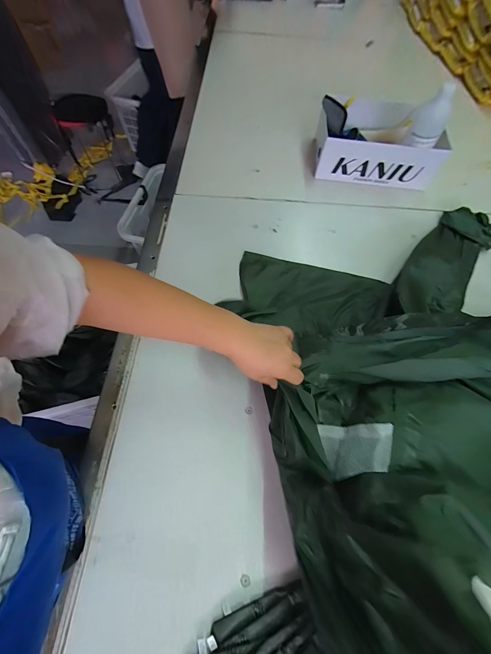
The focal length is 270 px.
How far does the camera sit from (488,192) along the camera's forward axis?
2.880ft

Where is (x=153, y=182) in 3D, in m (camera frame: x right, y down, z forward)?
(-0.492, -0.773, 1.430)

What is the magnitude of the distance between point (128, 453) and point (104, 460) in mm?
39

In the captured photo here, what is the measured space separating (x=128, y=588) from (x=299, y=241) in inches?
31.08

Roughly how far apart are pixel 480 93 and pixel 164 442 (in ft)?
6.111

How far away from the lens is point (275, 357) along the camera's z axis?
1.205ft

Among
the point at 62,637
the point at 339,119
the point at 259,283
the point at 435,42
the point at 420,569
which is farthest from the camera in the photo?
the point at 435,42

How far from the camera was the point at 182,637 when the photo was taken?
37.3 cm

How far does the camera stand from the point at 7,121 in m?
1.532

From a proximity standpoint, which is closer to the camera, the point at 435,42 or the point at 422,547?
the point at 422,547

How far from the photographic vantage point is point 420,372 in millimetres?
490

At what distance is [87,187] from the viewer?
1.831 meters

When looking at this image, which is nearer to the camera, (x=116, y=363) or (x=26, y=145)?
(x=116, y=363)

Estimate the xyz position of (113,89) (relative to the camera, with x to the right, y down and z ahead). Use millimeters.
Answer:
(-945, -1698, 1911)

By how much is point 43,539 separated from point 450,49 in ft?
8.010

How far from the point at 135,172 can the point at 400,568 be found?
2.327 m

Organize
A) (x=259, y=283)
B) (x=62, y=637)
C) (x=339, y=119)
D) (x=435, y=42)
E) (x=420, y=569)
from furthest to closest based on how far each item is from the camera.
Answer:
(x=435, y=42), (x=339, y=119), (x=259, y=283), (x=62, y=637), (x=420, y=569)

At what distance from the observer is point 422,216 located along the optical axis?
2.615 feet

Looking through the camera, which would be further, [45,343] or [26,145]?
[26,145]

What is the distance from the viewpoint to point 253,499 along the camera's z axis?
452 millimetres

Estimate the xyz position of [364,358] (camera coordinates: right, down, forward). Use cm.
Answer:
(22.4, 5.9, 50.3)

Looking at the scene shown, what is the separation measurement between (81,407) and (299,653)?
84.7cm

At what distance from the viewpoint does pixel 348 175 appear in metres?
0.843
